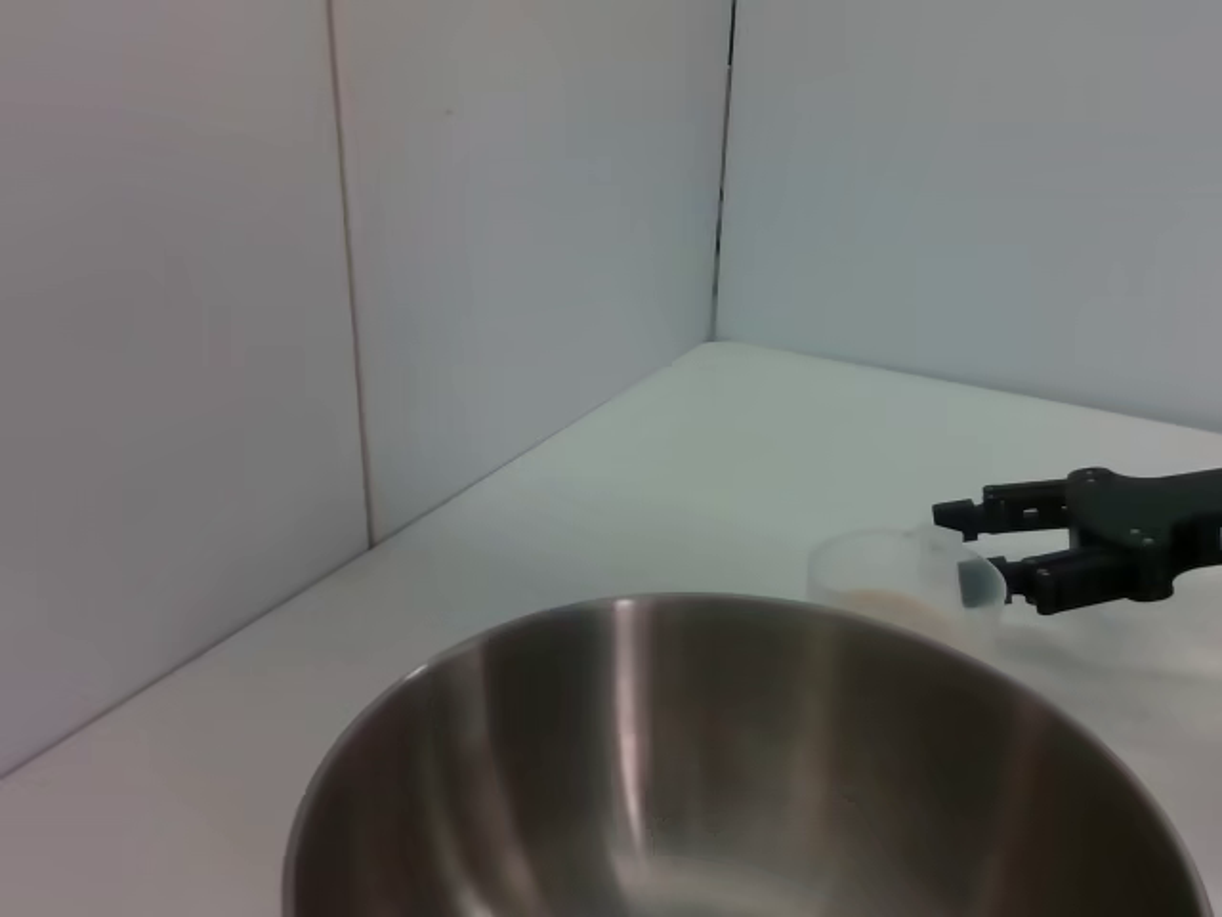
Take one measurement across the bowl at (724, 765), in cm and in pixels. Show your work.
Actual size: about 21.3 cm
Edges: (327, 755), (1114, 755)
Size in pixels = 1114 - 327 = 787 px
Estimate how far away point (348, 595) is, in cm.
55.7
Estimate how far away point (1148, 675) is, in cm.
50.5
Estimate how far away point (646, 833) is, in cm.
39.7
